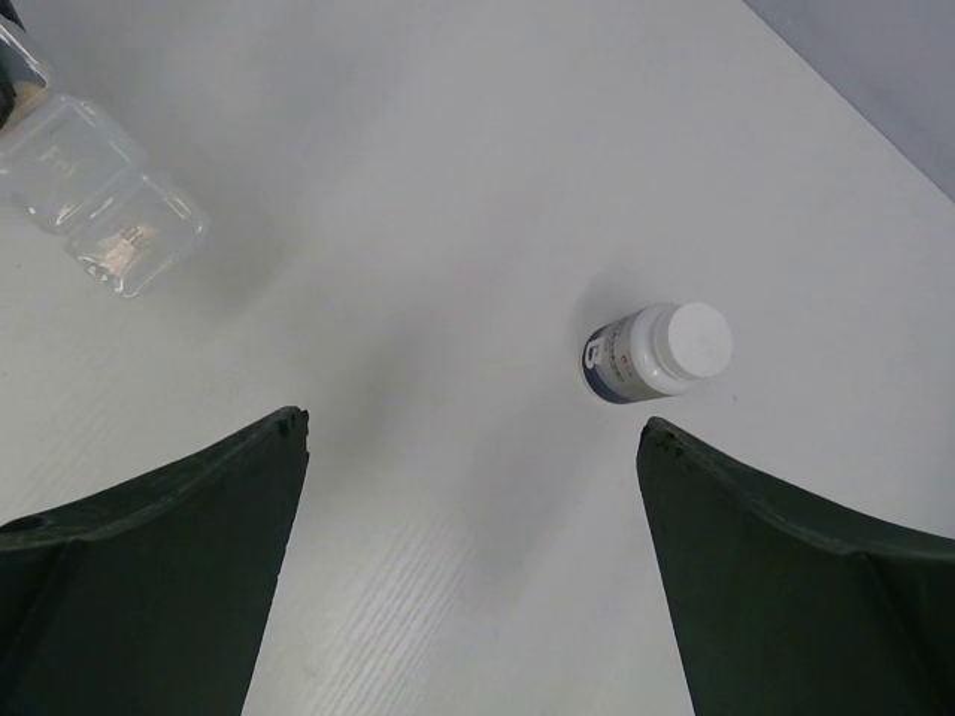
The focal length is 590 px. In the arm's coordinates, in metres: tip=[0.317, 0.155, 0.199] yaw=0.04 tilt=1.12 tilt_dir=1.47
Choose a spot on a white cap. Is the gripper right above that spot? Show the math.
White cap: at (697, 339)
Going straight down, the gripper lands at: (383, 460)
Offset right in the image ~ 0.141 m
Offset up in the image ~ 0.057 m
Image right, in the arm's axes = (cos(yaw), sin(yaw)) = (cos(0.04), sin(0.04)) = (0.999, 0.040)
Image up, in the arm's axes = (-sin(yaw), cos(yaw)) = (-0.040, 0.999)
Move = offset right * image right + offset up * image up = 0.141 * (0.999, 0.040) + 0.057 * (-0.040, 0.999) = (0.139, 0.063) m
Target = tip + move = (0.317, 0.155) + (0.139, 0.063) = (0.456, 0.218) m
Length of the move = sqrt(0.139**2 + 0.063**2) = 0.153 m
Lined up (within 0.02 m)? 0.153 >= 0.02, so no
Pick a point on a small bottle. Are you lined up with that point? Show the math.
Small bottle: at (664, 349)
Going straight down, the gripper lands at: (383, 460)
Offset right in the image ~ 0.125 m
Offset up in the image ~ 0.052 m
Image right, in the arm's axes = (cos(yaw), sin(yaw)) = (cos(0.04), sin(0.04)) = (0.999, 0.040)
Image up, in the arm's axes = (-sin(yaw), cos(yaw)) = (-0.040, 0.999)
Move = offset right * image right + offset up * image up = 0.125 * (0.999, 0.040) + 0.052 * (-0.040, 0.999) = (0.123, 0.057) m
Target = tip + move = (0.317, 0.155) + (0.123, 0.057) = (0.440, 0.212) m
Length of the move = sqrt(0.123**2 + 0.057**2) = 0.136 m
Lined up (within 0.02 m)? 0.136 >= 0.02, so no
